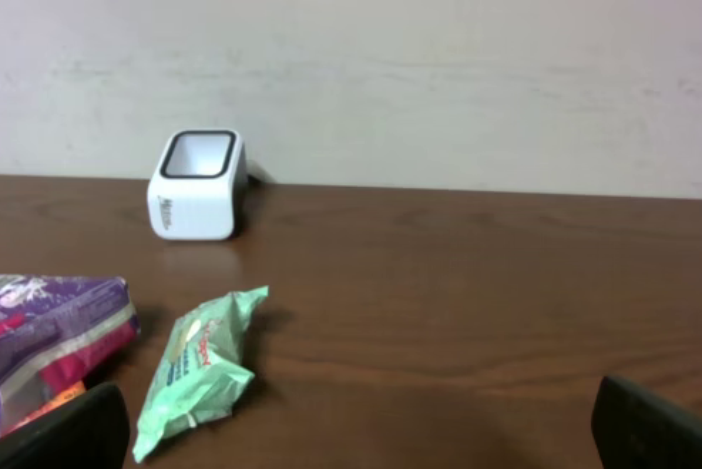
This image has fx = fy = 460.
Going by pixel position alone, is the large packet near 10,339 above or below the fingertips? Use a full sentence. In the image, the large packet near 10,339 is above the fingertips.
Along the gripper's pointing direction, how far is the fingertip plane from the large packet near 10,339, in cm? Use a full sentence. Measured along the approach axis, the fingertips are short of the large packet near 10,339 by 13.7cm.
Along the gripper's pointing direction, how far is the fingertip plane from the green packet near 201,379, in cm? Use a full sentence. Measured along the approach axis, the fingertips are short of the green packet near 201,379 by 13.6cm.
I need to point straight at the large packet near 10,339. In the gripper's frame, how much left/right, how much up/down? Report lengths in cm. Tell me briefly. It's 19.0cm left and 7.6cm down in the gripper's frame.
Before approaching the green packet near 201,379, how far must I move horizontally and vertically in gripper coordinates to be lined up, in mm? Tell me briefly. It's 87mm left and 102mm down in the gripper's frame.
